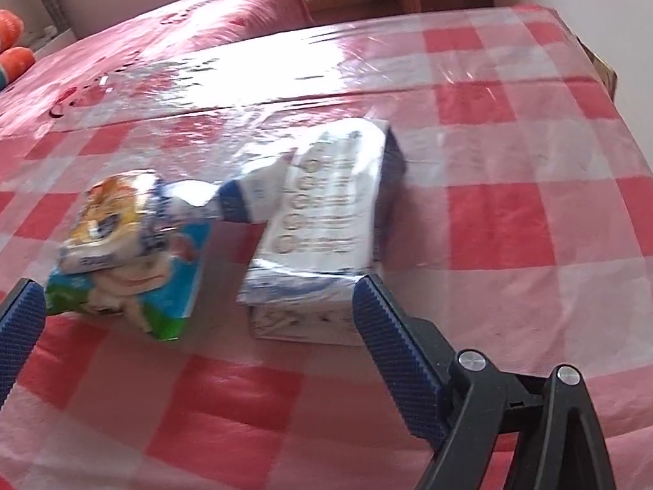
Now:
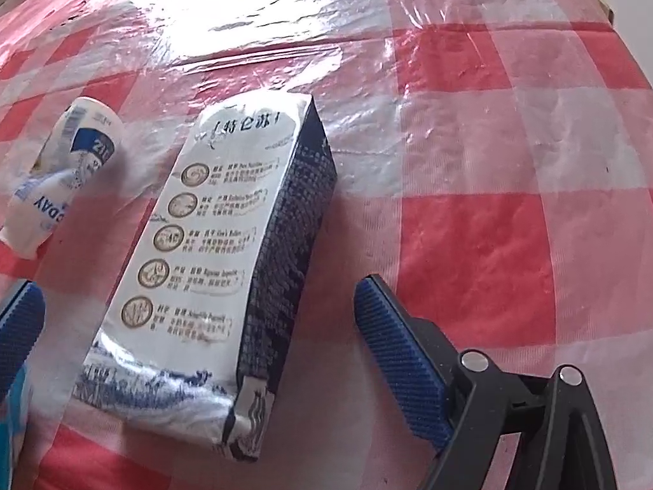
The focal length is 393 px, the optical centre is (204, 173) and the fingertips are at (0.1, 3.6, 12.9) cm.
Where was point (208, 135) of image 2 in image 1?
[316, 142]
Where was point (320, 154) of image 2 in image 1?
[397, 159]
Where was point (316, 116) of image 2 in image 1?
[393, 135]
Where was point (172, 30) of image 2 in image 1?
[257, 78]
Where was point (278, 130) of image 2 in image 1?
[367, 139]
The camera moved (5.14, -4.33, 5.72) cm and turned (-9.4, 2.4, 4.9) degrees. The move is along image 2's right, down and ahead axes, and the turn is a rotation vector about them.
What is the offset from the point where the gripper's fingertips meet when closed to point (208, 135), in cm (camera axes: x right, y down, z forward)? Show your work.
In image 1: (316, 142)
Lens distortion: small
Corrected for the turn = (316, 142) rotated by (9.4, -2.4, -4.9) degrees = (295, 67)
Disparity in x = 295 - 208 = 87 px
Pixels from centre = 295 - 204 = 91 px
Depth = (focal length * move right - pixels from centre * move ahead) / disparity = (393 * 5.14 - 91 * 5.72) / 87 = (2020.02 - 520.52) / 87 = 1499.5 / 87 = 17.2 cm
Right of the camera = (x - centre x) * depth / focal length = (208 - 204) * 17.2 / 393 = 0.2 cm
Down from the camera = (y - centre y) * depth / focal length = (135 - 173) * 17.2 / 393 = -1.7 cm
From the fingertips = (right, down, depth) - fingertips = (0.2, -1.7, 17.2) - (0.1, 3.6, 12.9) = (0.1, -5.3, 4.3) cm
Between the fingers? no
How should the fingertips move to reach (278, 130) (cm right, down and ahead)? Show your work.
In image 1: (367, 139)
Lens distortion: small
Corrected for the turn = (367, 139) rotated by (9.4, -2.4, -4.9) degrees = (346, 60)
Disparity in y = 60 - 130 = -70 px
Pixels from centre = 60 - 173 = -113 px
Depth = (focal length * move down - pixels from centre * move ahead) / disparity = (393 * (-4.33) - (-113) * 5.72) / (-70) = (-1701.69 - (-646.36)) / (-70) = -1055.33 / (-70) = 15.1 cm
Right of the camera = (x - centre x) * depth / focal length = (278 - 204) * 15.1 / 393 = 2.8 cm
Down from the camera = (y - centre y) * depth / focal length = (130 - 173) * 15.1 / 393 = -1.7 cm
From the fingertips = (right, down, depth) - fingertips = (2.8, -1.7, 15.1) - (0.1, 3.6, 12.9) = (2.7, -5.3, 2.2) cm
Between the fingers? no
